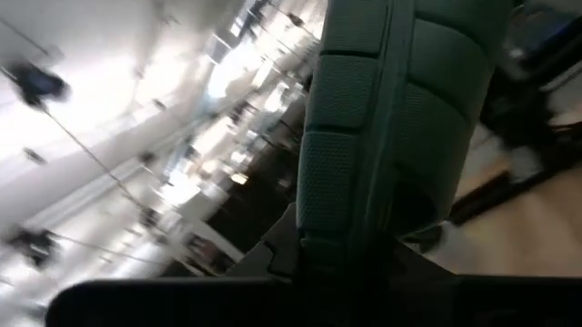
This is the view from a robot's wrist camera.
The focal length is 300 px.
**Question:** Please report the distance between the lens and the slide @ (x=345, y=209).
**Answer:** approximately 7.5 centimetres

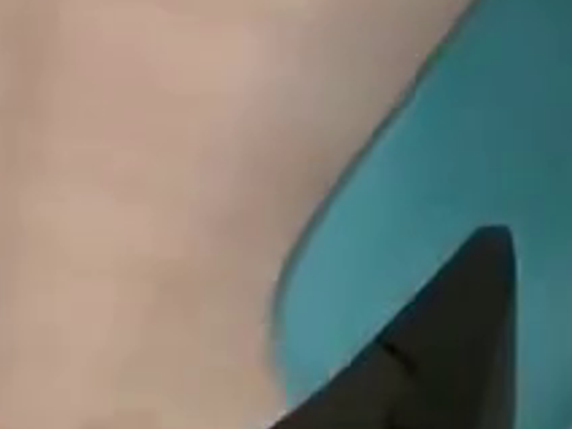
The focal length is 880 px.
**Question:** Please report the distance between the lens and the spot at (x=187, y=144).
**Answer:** approximately 23.1 centimetres

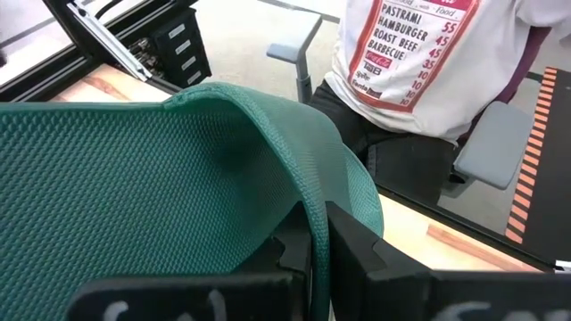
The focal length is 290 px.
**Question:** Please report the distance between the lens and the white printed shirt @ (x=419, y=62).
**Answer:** approximately 62.1 centimetres

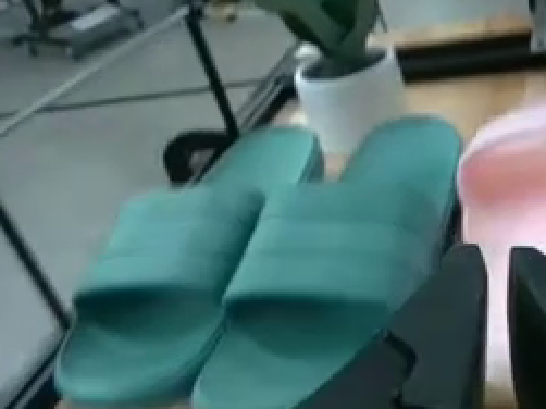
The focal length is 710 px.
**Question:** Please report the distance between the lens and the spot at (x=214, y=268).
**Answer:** approximately 44.5 centimetres

